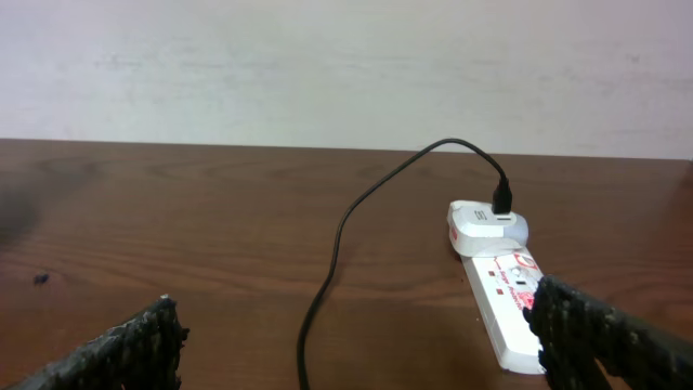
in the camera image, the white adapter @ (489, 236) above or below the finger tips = above
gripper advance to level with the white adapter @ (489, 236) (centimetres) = 20.5
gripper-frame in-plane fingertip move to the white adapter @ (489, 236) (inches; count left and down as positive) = (-5.2, 3.9)
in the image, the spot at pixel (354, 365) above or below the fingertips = below
